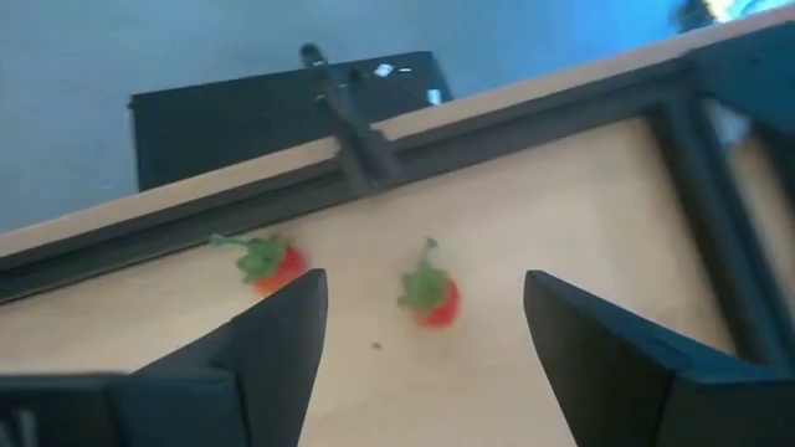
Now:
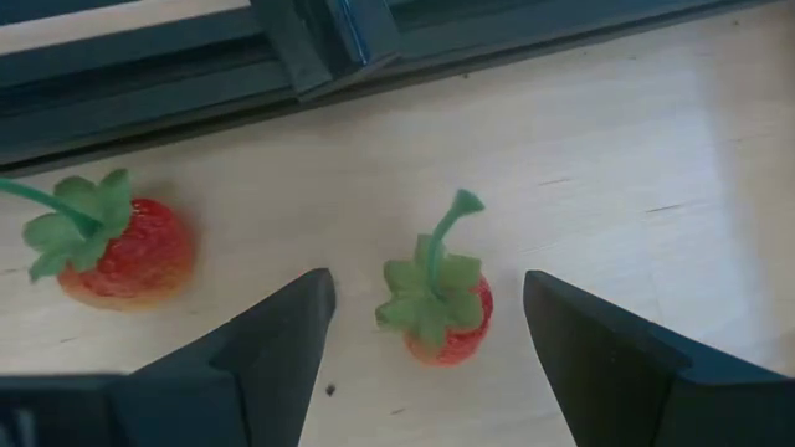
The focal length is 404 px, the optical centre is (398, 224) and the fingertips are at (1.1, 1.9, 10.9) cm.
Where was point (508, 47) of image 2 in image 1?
[465, 163]
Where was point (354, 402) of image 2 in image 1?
[392, 354]
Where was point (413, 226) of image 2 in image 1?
[415, 255]
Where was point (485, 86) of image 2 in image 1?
[454, 181]
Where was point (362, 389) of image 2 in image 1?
[396, 346]
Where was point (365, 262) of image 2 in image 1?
[392, 274]
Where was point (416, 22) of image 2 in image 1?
[419, 155]
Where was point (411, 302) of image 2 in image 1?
[413, 291]
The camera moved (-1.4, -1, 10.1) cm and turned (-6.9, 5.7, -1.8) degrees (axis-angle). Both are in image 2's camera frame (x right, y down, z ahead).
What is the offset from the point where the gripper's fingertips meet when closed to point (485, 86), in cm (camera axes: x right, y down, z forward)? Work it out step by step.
Match in image 1: (454, 181)
Lens distortion: small
Without the rotation = (454, 181) rotated by (6.9, -5.7, 1.8) degrees = (416, 133)
Parallax in x = 416 − 485 = -69 px
Pixels from centre = 416 − 398 = 18 px
Depth = (focal length × move right − pixels from centre × move ahead) ÷ parallax = (404 × (-1.4) − 18 × 10.1) ÷ (-69) = (-565.6 − 181.8) ÷ (-69) = -747.4 ÷ (-69) = 10.8 cm
Right of the camera = (x − centre x) × depth ÷ focal length = (485 − 398) × 10.8 ÷ 404 = 2.3 cm
Down from the camera = (y − centre y) × depth ÷ focal length = (86 − 224) × 10.8 ÷ 404 = -3.7 cm
From the fingertips = (right, down, depth) − fingertips = (2.3, -3.7, 10.8) − (1.1, 1.9, 10.9) = (1.2, -5.6, -0.1) cm
Would the fingertips close on that exact spot? no
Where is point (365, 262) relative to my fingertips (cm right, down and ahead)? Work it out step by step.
Match in image 1: (392, 274)
Lens distortion: small
Without the rotation = (392, 274) rotated by (6.9, -5.7, 1.8) degrees = (351, 224)
Parallax in y = 224 − 262 = -38 px
Pixels from centre = 224 − 224 = 0 px
Depth = (focal length × move down − pixels from centre × move ahead) ÷ parallax = (404 × (-1) − 0 × 10.1) ÷ (-38) = (-404 − 0) ÷ (-38) = -404 ÷ (-38) = 10.6 cm
Right of the camera = (x − centre x) × depth ÷ focal length = (365 − 398) × 10.6 ÷ 404 = -0.9 cm
Down from the camera = (y − centre y) × depth ÷ focal length = (262 − 224) × 10.6 ÷ 404 = 1.0 cm
From the fingertips = (right, down, depth) − fingertips = (-0.9, 1.0, 10.6) − (1.1, 1.9, 10.9) = (-2.0, -0.9, -0.3) cm
Would the fingertips close on that exact spot? yes
